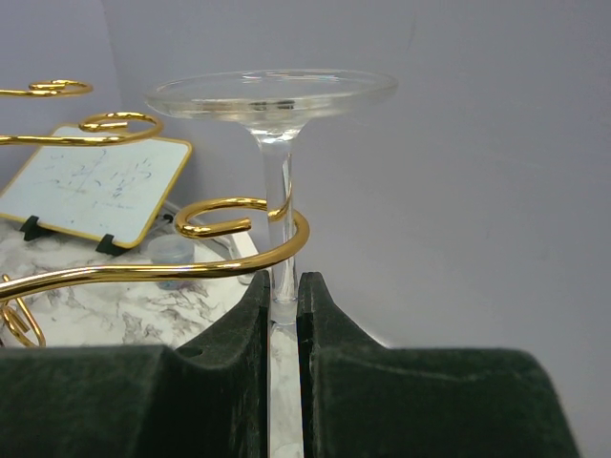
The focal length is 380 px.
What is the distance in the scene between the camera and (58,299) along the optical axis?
47.5cm

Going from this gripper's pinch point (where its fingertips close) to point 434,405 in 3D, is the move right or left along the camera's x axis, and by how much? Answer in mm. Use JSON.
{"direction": "right", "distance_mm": 18}

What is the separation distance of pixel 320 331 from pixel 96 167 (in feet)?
2.230

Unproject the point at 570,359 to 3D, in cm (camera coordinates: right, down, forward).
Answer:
(21.8, 10.7, 30.8)

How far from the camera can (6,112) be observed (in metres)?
0.654

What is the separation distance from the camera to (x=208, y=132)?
0.596 meters

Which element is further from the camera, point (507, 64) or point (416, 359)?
point (507, 64)

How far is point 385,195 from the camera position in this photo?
390mm

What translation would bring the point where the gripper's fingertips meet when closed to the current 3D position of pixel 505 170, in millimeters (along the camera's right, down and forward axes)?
(167, -67, 152)

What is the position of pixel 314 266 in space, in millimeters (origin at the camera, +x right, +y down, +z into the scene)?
(10, 48, 506)

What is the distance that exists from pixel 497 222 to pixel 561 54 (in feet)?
0.429

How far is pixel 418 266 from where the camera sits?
1.272ft

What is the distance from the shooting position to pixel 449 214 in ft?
1.137

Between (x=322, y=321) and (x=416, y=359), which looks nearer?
(x=416, y=359)

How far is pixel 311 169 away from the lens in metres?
0.456

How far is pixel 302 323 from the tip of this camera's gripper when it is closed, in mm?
58

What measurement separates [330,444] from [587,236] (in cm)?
31.9

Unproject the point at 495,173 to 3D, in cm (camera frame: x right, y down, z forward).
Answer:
(15.4, -4.7, 30.7)

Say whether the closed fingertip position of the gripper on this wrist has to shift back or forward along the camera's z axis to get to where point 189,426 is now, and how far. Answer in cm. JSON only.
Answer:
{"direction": "back", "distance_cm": 11.4}

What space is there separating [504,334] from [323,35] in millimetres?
341

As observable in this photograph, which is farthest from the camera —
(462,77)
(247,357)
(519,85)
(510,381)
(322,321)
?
(462,77)

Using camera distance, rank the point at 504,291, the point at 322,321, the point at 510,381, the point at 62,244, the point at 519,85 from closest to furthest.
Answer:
the point at 510,381 < the point at 322,321 < the point at 519,85 < the point at 504,291 < the point at 62,244

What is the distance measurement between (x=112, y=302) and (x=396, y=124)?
403 millimetres

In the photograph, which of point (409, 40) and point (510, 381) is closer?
point (510, 381)

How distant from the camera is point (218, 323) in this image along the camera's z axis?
91 mm

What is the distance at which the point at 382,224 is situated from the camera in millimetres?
405

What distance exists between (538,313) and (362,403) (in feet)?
1.139
